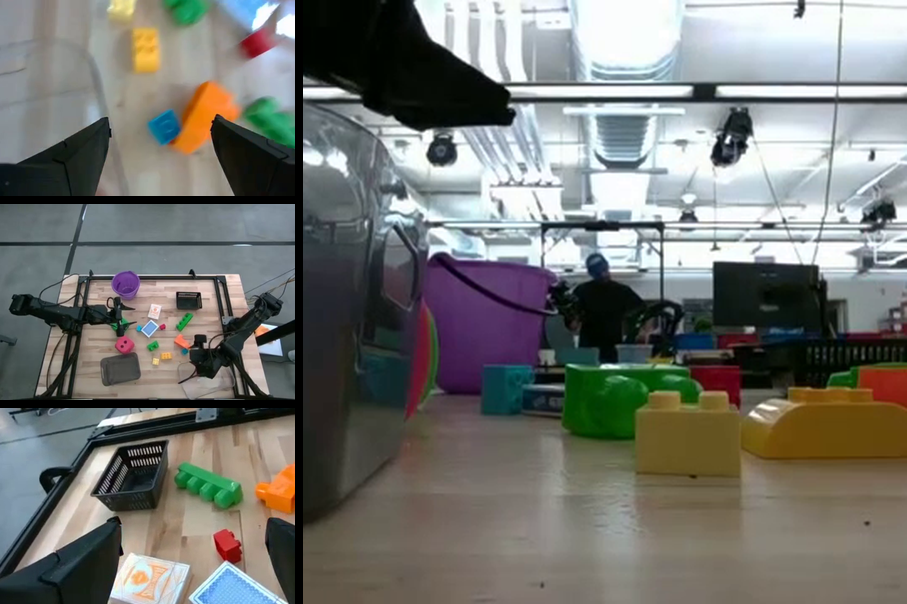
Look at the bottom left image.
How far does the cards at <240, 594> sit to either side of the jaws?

6.2 cm to the right

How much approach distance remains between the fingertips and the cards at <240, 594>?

12.7 cm

